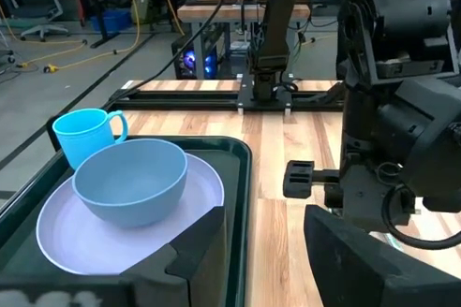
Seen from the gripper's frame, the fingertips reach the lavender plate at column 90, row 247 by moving 199 mm left, 167 mm down and 222 mm forward.
